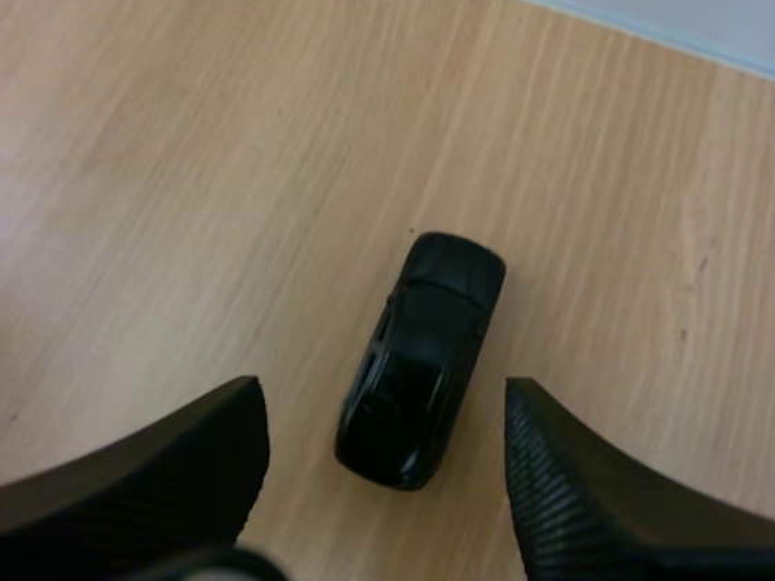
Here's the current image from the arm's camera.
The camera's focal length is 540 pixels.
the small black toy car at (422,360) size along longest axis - 6.6 cm.
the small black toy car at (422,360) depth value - 13.3 cm.
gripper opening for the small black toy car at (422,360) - 2.7 cm.
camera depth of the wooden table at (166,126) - 17.2 cm.
